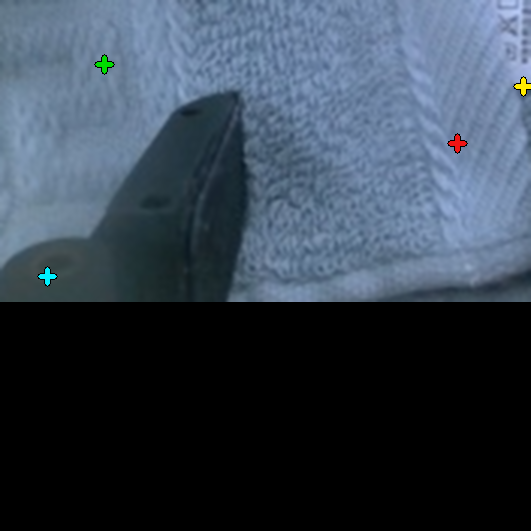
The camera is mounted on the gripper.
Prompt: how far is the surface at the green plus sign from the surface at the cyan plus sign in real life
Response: Approximately 0.048 m.

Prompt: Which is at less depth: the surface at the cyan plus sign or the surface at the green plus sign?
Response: The surface at the cyan plus sign.

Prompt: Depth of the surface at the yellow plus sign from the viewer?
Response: Approximately 0.100 m.

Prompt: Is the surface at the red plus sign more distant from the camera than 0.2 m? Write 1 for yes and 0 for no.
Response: 0

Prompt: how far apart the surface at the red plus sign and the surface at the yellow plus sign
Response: Approximately 0.016 m.

